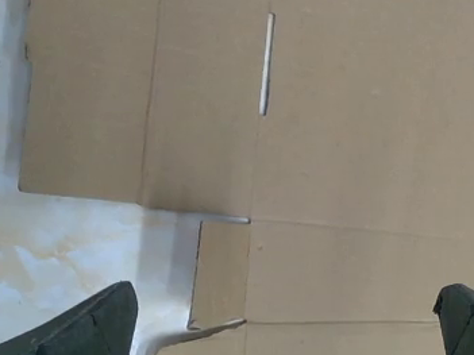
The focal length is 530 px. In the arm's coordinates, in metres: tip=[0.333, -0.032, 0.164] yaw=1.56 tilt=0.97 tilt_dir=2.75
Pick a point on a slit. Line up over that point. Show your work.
Slit: pixel (270, 26)
Spot straight below the gripper: (162, 267)
Gap right in the image ≈ 0.061 m
Gap up in the image ≈ 0.140 m
Image right, in the arm's axes = (cos(yaw), sin(yaw)) = (cos(1.56), sin(1.56)) = (0.011, 1.000)
Image up, in the arm's axes = (-sin(yaw), cos(yaw)) = (-1.000, 0.011)
Move = gap right × image right + gap up × image up = 0.061 × (0.011, 1.000) + 0.140 × (-1.000, 0.011) = (-0.139, 0.063) m
Goal = tip + move = (0.333, -0.032) + (-0.139, 0.063) = (0.194, 0.031) m
Length of the move = √((-0.139)² + 0.063²) = 0.153 m
Lined up already (within 0.02 m)? 0.153 ≥ 0.02, so no
